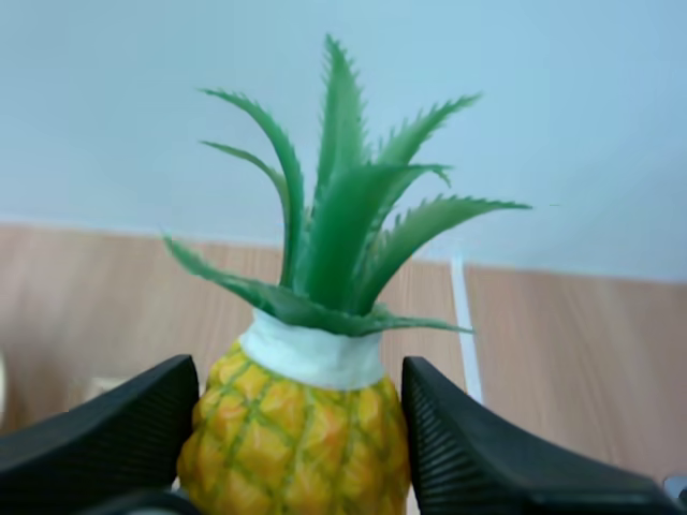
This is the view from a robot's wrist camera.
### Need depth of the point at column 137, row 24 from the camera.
~0.22 meters

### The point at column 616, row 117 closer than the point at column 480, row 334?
yes

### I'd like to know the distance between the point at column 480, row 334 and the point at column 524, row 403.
~0.07 meters

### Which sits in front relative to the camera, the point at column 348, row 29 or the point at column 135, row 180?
the point at column 348, row 29

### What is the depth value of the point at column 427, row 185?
~0.32 meters

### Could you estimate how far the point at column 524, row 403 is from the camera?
~0.35 meters

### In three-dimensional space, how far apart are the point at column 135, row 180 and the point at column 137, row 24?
~0.14 meters

